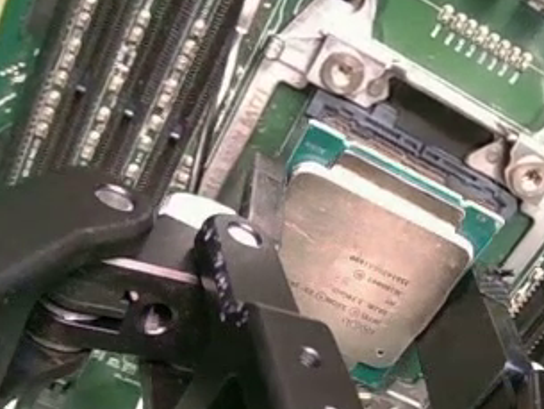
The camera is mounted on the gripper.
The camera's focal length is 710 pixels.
pixel (396, 75) depth estimate (centimetres) = 14.3
more distant of pixel (348, 379) / pixel (100, 375) = pixel (100, 375)
farther-by pixel (65, 2) vs pixel (50, 331) (centimetres) = 4.0
pixel (13, 261) depth (centimetres) = 8.6
depth reading for pixel (66, 233) (centimetres) = 9.5
